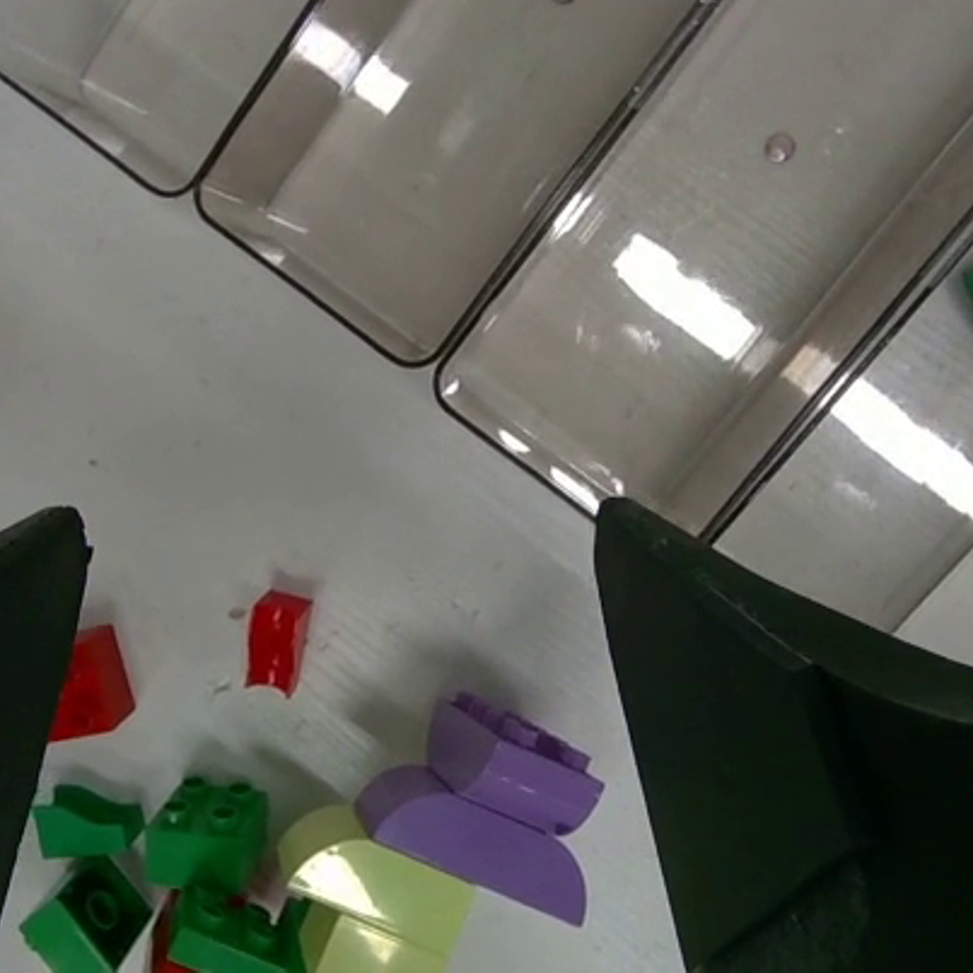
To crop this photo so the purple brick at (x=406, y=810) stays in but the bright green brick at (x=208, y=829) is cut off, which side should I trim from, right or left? Left.
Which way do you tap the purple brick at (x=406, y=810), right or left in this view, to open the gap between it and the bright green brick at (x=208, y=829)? Right.
